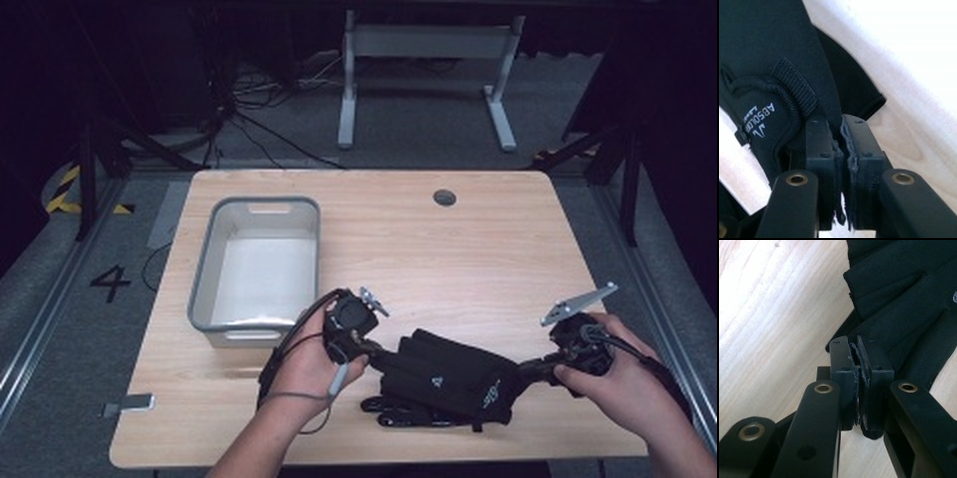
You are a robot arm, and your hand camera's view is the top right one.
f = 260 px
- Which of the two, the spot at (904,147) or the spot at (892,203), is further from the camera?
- My answer is the spot at (904,147).
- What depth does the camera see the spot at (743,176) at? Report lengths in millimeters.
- It's about 201 millimeters away.
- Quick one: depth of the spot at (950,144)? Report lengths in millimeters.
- About 187 millimeters from the camera.
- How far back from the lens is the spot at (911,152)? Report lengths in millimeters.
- Roughly 189 millimeters from the viewpoint.
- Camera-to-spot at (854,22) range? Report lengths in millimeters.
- Maybe 207 millimeters.
